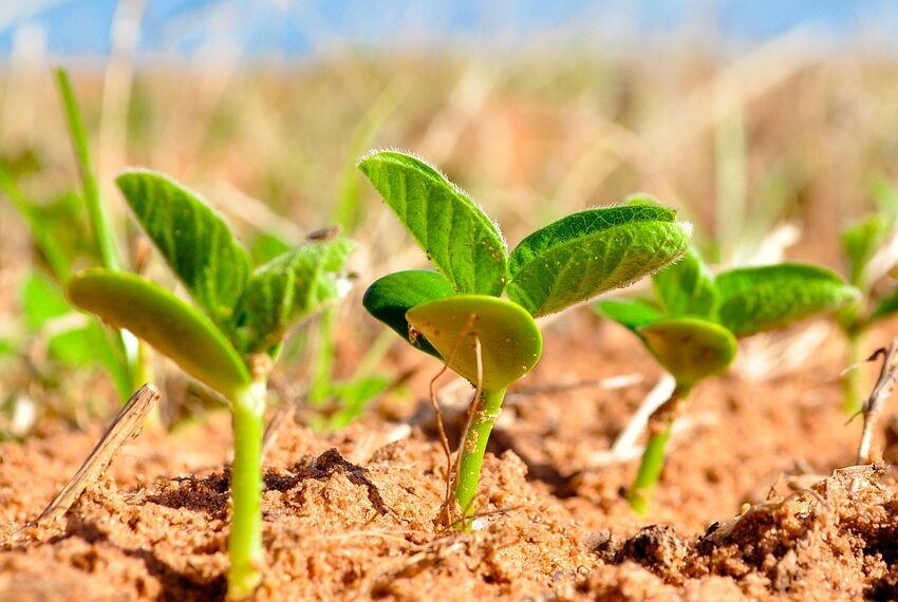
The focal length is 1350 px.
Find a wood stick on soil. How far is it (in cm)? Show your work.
Location: (105, 450)
Opposite edges: (39, 521), (155, 388)
Size in the image = √((155 − 39)² + (521 − 388)²) = 176 px
Actual size ≈ 2.0 cm
Distance from the camera = focal length × actual size ÷ size in the image = 1350 × 2.0 ÷ 176 = 15.3 cm
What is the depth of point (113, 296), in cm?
12.9
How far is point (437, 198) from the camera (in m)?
0.140
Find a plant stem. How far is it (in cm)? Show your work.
Location: (246, 493)
Opposite edges: (242, 599), (255, 383)
Size in the image = √((255 − 242)² + (599 − 383)²) = 216 px
Actual size ≈ 2.1 cm
Distance from the camera = focal length × actual size ÷ size in the image = 1350 × 2.1 ÷ 216 = 13.1 cm
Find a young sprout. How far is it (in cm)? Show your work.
Location: (492, 271)
Opposite edges: (391, 325), (673, 211)
Size in the image = √((673 − 391)² + (325 − 211)²) = 304 px
Actual size ≈ 3.2 cm
Distance from the camera = focal length × actual size ÷ size in the image = 1350 × 3.2 ÷ 304 = 14.2 cm
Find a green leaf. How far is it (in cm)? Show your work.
Location: (162, 324)
Opposite edges: (77, 274), (250, 381)
Size in the image = √((250 − 77)² + (381 − 274)²) = 203 px
Actual size ≈ 2.0 cm
Distance from the camera = focal length × actual size ÷ size in the image = 1350 × 2.0 ÷ 203 = 13.3 cm
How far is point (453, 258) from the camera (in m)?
0.144
